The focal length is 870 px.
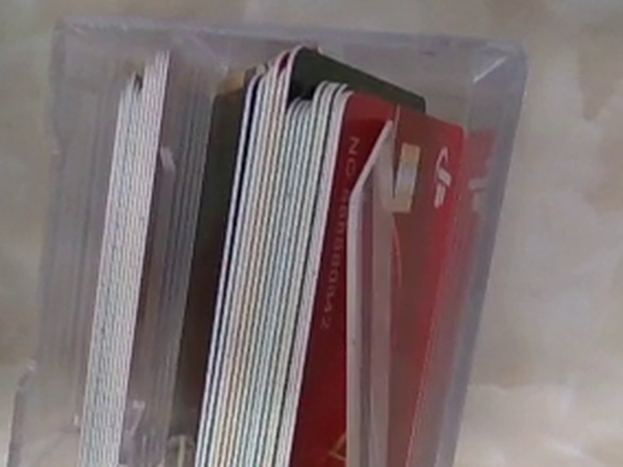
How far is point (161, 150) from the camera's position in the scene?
0.531ft

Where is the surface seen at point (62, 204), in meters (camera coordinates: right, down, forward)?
(-0.067, -0.007, 0.237)

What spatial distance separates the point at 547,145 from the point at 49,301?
13.9 centimetres

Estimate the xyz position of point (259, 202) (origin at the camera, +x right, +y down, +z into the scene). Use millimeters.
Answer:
(-8, -5, 134)

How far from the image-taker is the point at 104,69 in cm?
23.1

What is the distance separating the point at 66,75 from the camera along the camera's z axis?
0.24 metres

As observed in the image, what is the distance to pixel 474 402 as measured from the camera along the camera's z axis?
19.3 cm

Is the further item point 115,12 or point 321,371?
point 115,12

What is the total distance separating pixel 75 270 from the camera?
0.24m

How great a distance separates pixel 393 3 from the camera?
200mm

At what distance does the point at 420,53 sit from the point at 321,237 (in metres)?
0.09

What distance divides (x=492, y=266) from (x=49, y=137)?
4.92 inches

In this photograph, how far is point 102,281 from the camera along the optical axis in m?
0.17

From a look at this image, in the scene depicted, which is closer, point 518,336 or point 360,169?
point 360,169

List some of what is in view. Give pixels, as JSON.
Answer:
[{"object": "clear stand", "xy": [499, 180]}]

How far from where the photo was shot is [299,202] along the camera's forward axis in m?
0.13

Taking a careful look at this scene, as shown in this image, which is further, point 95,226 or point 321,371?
point 95,226
